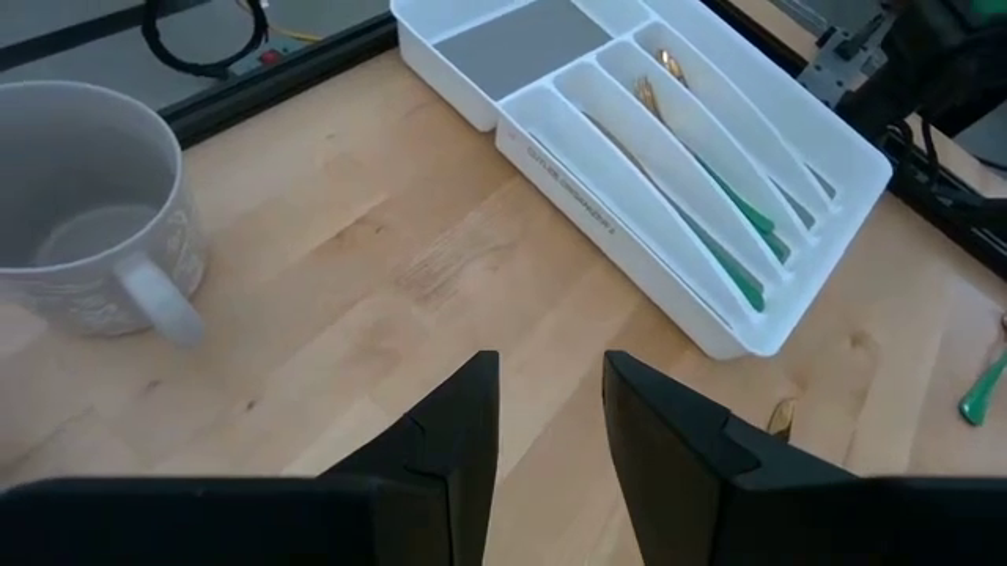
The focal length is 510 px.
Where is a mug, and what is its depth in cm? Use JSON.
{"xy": [85, 282], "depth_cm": 21.8}
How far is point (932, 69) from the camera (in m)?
0.46
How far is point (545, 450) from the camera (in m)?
0.32
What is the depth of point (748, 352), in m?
0.34
